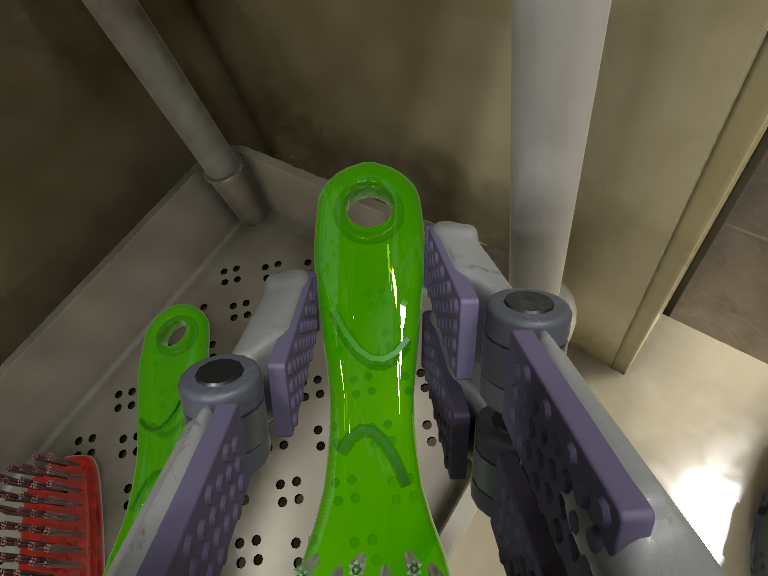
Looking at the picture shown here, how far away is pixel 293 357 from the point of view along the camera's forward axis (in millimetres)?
108

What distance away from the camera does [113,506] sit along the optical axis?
9.09 inches

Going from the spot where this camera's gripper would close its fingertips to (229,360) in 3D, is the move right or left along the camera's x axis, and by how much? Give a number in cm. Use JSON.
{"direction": "left", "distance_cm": 2.6}

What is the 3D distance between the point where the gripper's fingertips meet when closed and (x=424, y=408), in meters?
0.105

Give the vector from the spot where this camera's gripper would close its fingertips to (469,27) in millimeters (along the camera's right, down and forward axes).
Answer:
(30, -92, 31)

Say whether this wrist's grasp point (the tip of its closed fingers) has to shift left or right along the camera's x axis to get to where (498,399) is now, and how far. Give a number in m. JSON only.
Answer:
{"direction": "right", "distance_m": 0.024}

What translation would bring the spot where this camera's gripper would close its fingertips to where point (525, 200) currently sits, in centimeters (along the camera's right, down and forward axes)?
(3.9, -3.3, 0.1)

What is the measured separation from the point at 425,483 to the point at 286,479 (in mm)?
60

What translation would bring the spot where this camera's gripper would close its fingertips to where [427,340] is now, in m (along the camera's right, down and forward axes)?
(0.015, 0.004, 0.008)

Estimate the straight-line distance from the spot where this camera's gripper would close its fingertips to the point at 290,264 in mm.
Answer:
158

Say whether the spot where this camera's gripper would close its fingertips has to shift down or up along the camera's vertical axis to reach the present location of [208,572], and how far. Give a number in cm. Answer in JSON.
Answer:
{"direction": "down", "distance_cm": 3.0}

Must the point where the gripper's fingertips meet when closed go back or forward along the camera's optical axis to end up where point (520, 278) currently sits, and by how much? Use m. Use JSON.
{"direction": "forward", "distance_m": 0.035}

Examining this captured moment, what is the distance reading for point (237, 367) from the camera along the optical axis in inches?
3.76

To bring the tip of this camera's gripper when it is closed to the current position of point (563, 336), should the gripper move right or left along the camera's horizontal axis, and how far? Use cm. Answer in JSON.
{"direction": "right", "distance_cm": 3.4}

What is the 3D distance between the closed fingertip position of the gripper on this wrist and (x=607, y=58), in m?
0.097

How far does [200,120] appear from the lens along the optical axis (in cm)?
23.5

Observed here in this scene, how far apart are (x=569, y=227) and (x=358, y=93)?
0.418ft

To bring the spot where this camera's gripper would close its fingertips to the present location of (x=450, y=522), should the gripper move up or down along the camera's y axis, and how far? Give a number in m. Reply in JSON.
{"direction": "down", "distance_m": 0.063}

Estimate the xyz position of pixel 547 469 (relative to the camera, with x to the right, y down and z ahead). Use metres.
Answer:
(0.022, 0.024, 0.068)

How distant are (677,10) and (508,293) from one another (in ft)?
0.271
